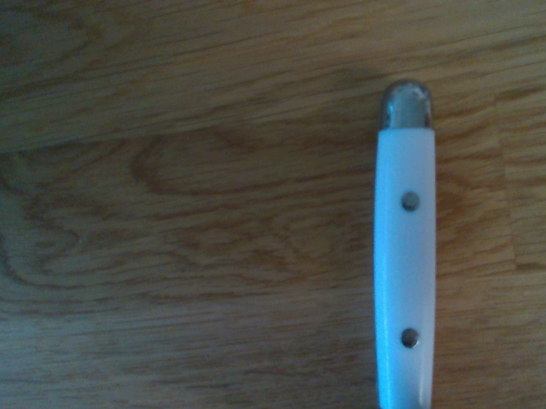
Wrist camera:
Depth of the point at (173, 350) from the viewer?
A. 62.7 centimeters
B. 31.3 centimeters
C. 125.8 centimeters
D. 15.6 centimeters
D.
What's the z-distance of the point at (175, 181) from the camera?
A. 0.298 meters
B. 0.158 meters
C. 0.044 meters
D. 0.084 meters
B.
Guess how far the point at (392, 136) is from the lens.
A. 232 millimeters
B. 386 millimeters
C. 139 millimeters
C.
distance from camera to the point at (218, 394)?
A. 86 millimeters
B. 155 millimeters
B.
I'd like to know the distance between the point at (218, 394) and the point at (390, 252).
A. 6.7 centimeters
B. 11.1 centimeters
A.
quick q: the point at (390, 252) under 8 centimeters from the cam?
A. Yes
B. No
B.
